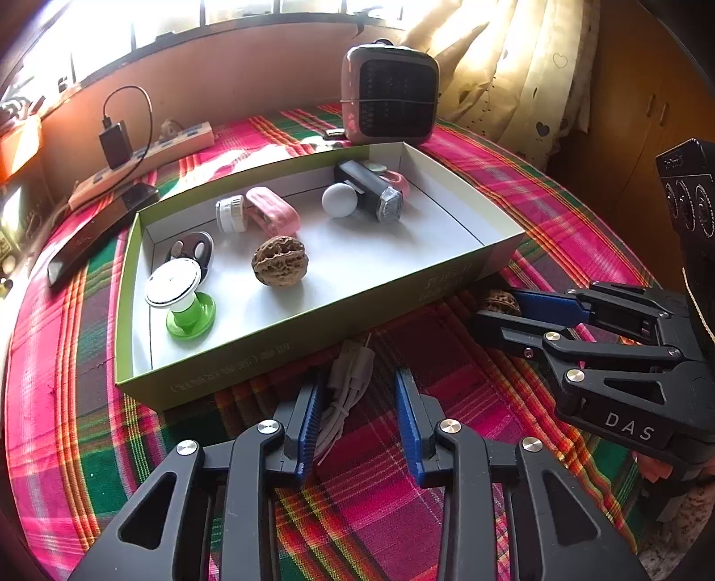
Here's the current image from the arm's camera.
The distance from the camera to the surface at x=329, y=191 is 18.7 centimeters.
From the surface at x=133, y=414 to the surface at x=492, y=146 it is 55.1 centimeters.
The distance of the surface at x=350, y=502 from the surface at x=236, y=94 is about 60.4 centimeters.
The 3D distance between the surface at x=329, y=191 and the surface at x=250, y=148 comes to 20.2 centimeters.
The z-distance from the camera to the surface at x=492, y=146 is 37.2 centimeters.
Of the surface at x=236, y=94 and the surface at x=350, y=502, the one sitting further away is the surface at x=236, y=94.
